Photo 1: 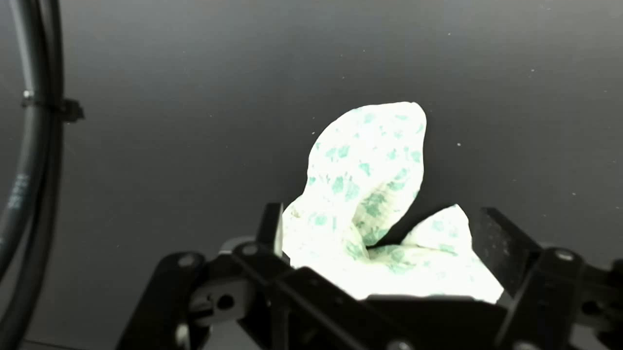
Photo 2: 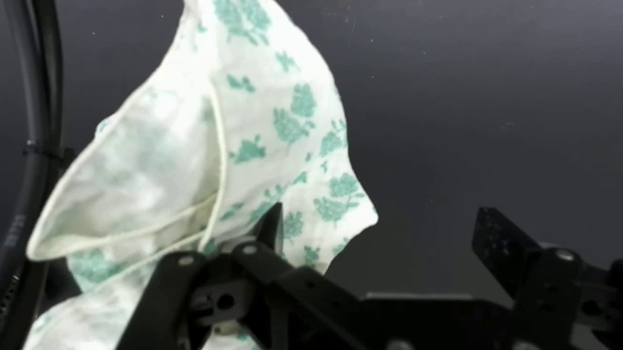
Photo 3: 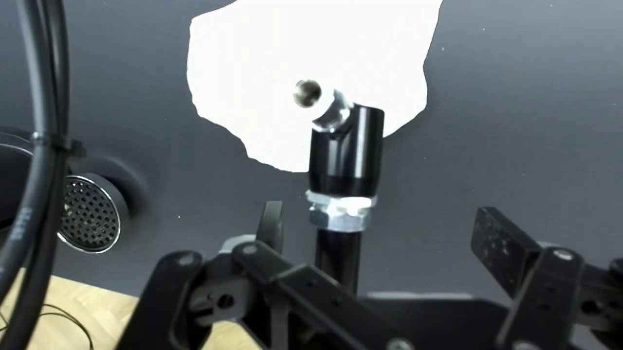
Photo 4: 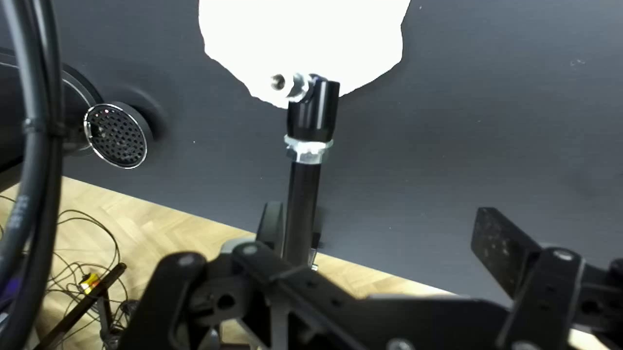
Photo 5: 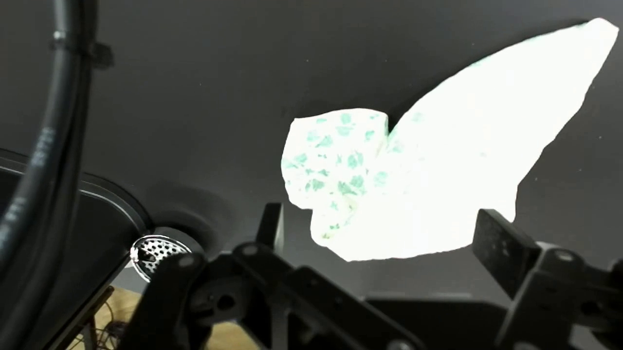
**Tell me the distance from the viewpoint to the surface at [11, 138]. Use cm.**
From the look of it, the surface at [11, 138] is 40.4 centimeters from the camera.

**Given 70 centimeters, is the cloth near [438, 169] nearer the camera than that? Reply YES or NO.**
YES

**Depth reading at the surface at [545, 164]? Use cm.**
The z-distance from the camera to the surface at [545, 164] is 31.6 centimeters.

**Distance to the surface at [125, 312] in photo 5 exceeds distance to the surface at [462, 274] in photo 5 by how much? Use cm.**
Relative to the camera, the surface at [125, 312] in photo 5 is deeper than the surface at [462, 274] in photo 5 by 143.8 centimeters.

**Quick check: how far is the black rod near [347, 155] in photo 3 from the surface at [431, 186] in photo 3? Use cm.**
The 3D distance between the black rod near [347, 155] in photo 3 and the surface at [431, 186] in photo 3 comes to 23.0 centimeters.

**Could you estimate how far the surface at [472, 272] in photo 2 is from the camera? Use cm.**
The estimated depth of the surface at [472, 272] in photo 2 from the camera is 37.5 centimeters.

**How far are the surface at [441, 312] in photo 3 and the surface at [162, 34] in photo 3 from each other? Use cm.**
Going straight from the surface at [441, 312] in photo 3 to the surface at [162, 34] in photo 3 covers 35.2 centimeters.

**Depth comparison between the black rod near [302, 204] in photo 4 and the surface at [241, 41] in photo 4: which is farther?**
As for the black rod near [302, 204] in photo 4 and the surface at [241, 41] in photo 4, the farther away is the surface at [241, 41] in photo 4.

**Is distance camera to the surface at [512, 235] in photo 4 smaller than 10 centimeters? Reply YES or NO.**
NO

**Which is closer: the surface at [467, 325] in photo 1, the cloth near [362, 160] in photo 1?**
Of the two, the surface at [467, 325] in photo 1 and the cloth near [362, 160] in photo 1, the one nearest the camera is the surface at [467, 325] in photo 1.

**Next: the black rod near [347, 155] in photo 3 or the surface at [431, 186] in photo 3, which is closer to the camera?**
In the depth comparison of the black rod near [347, 155] in photo 3 and the surface at [431, 186] in photo 3, the closer one is the black rod near [347, 155] in photo 3.

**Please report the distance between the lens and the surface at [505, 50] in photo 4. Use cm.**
In camera coordinates, the surface at [505, 50] in photo 4 has a depth of 35.6 centimeters.

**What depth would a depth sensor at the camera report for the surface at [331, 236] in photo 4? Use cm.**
The depth of the surface at [331, 236] in photo 4 is 51.6 centimeters.

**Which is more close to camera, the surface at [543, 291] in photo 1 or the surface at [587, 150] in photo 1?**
Looking at the surface at [543, 291] in photo 1 and the surface at [587, 150] in photo 1, what sits nearer the lens is the surface at [543, 291] in photo 1.

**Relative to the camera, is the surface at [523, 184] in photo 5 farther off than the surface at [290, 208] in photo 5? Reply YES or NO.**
NO

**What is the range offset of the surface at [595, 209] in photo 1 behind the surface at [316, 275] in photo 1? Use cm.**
Along the depth axis, the surface at [595, 209] in photo 1 lies beyond the surface at [316, 275] in photo 1 by 19.7 centimeters.

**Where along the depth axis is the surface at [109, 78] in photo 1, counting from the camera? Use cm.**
The surface at [109, 78] in photo 1 is at a depth of 32.6 centimeters.

